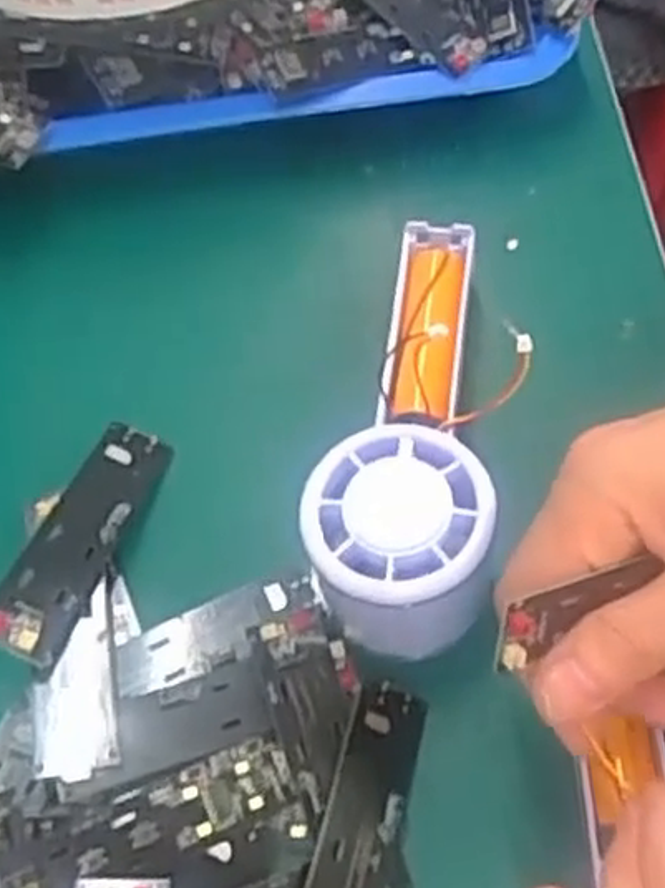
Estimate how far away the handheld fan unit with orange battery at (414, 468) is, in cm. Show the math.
Edge pixels: (408, 224), (408, 663)
True size ≈ 14.9 cm
Size in the image = 663 - 224 = 439 px
Focal length ≈ 1120 px
Depth = focal length · true size / size in the image = 1120 · 14.9 / 439 = 38.0 cm
